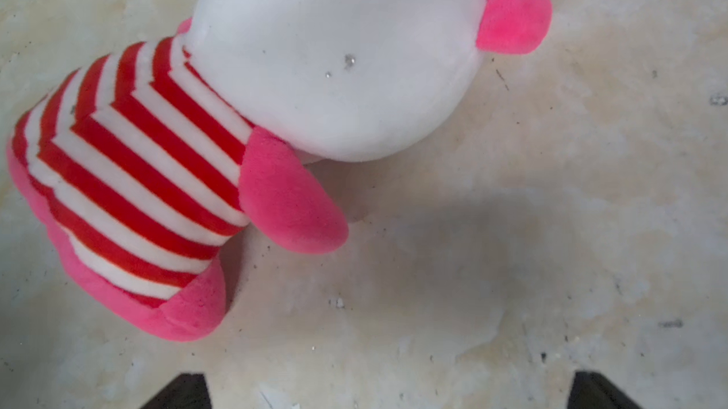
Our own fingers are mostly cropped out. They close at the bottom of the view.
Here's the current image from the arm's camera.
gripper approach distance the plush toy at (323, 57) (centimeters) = 5
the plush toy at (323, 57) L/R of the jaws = left
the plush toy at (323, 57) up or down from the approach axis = up
